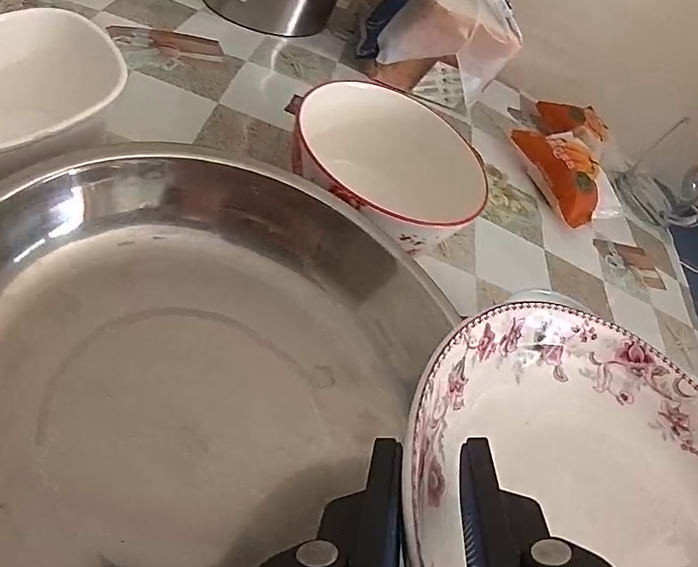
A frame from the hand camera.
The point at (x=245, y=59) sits 369 mm from the camera.
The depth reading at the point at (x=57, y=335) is 175 mm.
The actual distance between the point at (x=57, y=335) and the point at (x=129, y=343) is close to 29 mm.
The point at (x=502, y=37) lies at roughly 383 mm from the camera.
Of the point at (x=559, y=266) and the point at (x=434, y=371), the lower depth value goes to the point at (x=434, y=371).
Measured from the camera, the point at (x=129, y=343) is 186 mm away.
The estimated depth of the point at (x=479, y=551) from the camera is 78 mm.
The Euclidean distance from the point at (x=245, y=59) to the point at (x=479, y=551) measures 377 mm.
